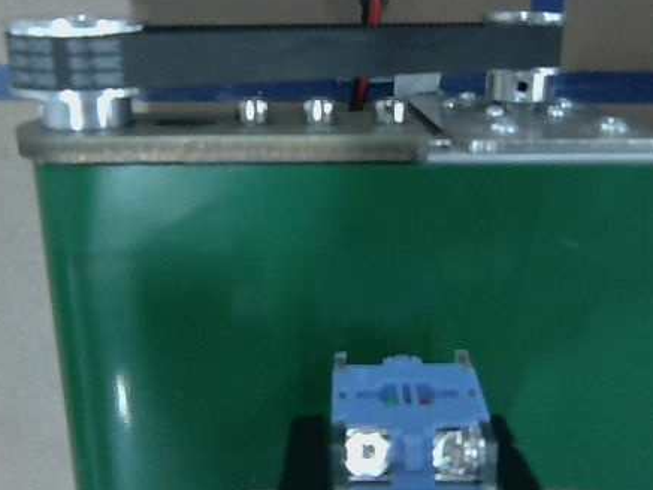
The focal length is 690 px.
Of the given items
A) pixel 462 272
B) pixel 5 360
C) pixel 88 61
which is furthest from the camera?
pixel 5 360

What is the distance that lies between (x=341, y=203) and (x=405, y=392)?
0.130 ft

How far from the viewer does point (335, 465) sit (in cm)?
12.6

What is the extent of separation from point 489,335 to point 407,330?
0.74 inches

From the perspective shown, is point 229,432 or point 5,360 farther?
point 5,360

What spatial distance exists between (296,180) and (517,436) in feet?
0.271

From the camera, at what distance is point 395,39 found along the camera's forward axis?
0.486 feet

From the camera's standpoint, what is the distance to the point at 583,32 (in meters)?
0.202

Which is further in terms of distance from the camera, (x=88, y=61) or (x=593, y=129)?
(x=593, y=129)

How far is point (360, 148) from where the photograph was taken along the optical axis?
0.138 meters

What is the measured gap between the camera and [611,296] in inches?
6.08

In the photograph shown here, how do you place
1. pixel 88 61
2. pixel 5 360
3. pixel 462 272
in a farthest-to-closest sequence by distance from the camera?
pixel 5 360 > pixel 462 272 > pixel 88 61

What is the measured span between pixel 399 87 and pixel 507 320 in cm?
8.1

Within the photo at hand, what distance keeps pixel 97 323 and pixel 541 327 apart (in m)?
0.097

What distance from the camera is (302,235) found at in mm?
143

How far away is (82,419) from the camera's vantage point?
6.19 inches

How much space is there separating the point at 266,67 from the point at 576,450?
116mm

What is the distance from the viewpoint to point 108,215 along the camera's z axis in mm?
139

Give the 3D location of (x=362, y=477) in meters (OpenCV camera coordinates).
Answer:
(0.006, 0.041, 0.125)

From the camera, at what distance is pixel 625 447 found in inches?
6.68

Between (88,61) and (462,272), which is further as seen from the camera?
(462,272)

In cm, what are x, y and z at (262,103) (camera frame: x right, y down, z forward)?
(-1.3, -2.9, 14.1)

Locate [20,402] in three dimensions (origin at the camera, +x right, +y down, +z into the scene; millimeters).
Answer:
(-101, 52, 234)
